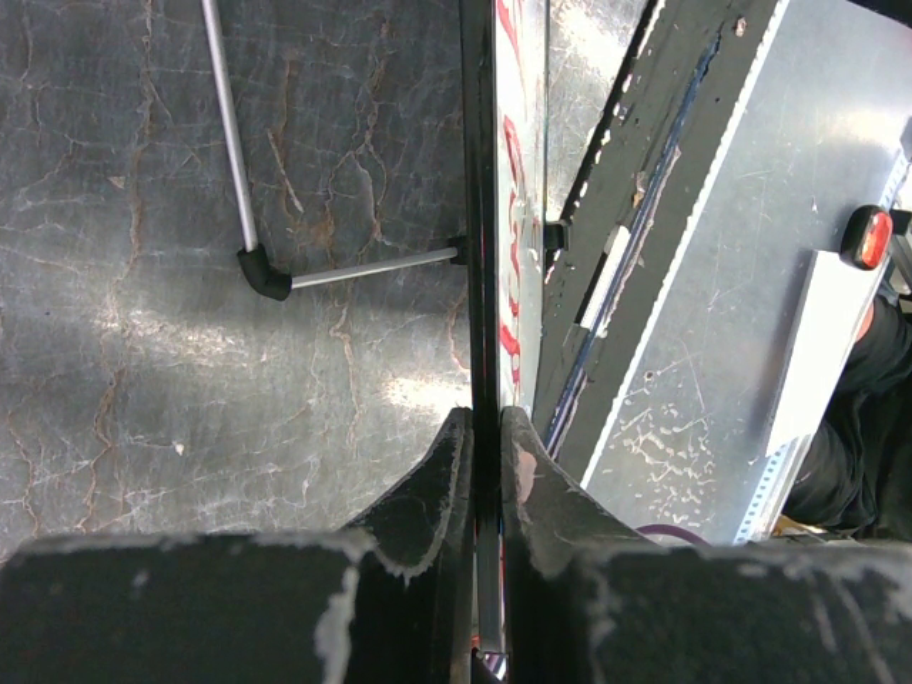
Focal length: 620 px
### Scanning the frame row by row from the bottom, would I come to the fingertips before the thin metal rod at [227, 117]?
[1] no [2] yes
[2]

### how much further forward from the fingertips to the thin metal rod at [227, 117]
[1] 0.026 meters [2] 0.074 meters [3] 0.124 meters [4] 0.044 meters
[3]

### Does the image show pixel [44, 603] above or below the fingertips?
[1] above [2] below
[2]

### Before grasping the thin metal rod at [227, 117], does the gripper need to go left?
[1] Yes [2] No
[1]

